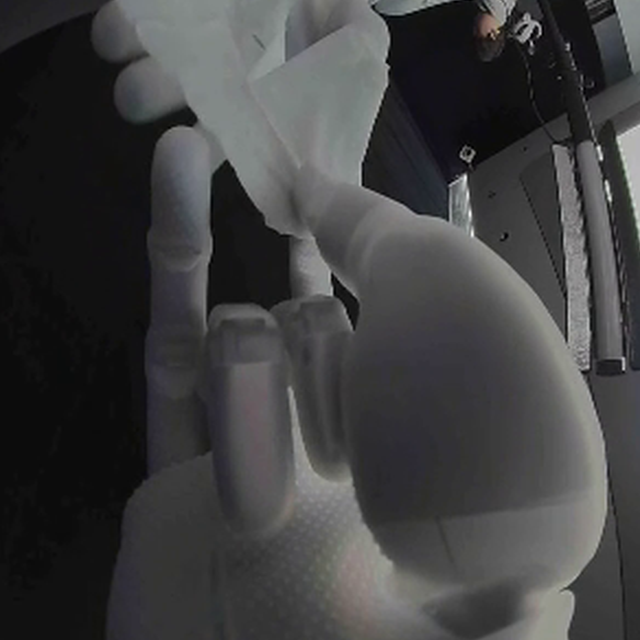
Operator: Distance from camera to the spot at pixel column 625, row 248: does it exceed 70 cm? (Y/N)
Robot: N
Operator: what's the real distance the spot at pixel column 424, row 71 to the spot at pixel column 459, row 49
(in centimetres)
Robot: 36.0
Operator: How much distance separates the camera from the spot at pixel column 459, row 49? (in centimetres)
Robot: 187.1
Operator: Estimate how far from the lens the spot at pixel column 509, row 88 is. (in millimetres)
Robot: 1953
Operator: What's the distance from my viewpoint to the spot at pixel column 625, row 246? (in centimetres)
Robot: 29.2
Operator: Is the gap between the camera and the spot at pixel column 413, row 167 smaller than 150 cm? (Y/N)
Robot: N
